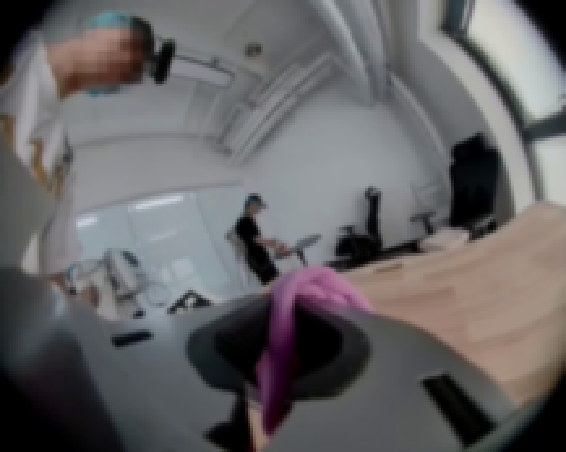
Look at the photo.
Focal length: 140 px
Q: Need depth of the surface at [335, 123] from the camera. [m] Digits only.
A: 1.70
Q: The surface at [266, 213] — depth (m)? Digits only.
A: 3.01
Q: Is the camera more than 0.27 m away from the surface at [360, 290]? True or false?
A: True.
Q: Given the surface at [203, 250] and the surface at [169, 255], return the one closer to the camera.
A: surface at [169, 255]
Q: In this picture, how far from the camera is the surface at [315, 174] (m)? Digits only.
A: 2.12
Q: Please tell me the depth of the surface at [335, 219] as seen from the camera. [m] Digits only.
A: 2.12
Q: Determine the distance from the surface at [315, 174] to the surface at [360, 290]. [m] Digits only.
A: 2.03
